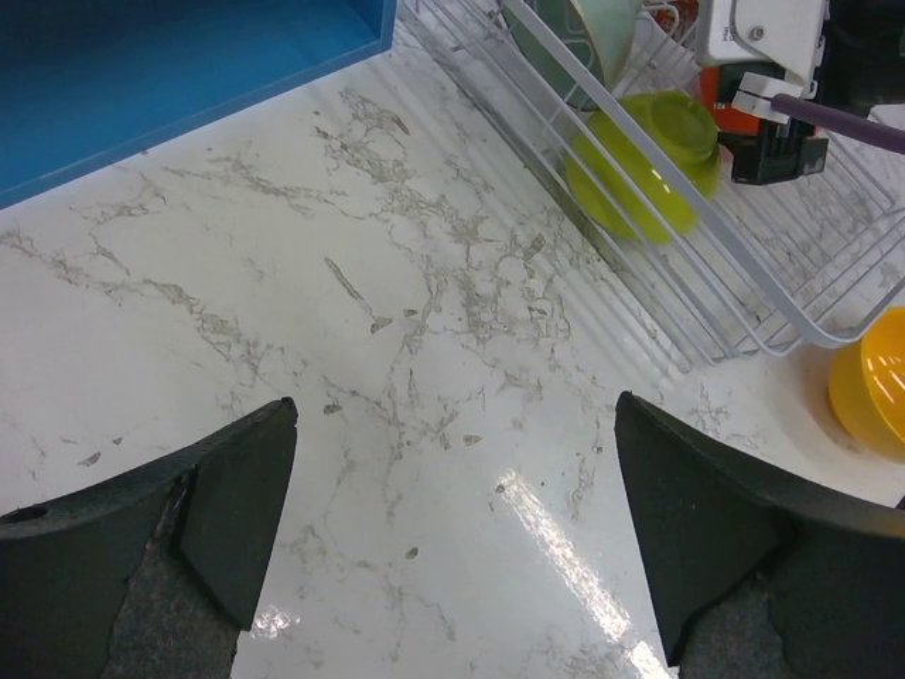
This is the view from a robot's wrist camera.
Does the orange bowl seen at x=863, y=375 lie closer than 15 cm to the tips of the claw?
no
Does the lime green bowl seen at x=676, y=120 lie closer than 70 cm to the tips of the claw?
yes
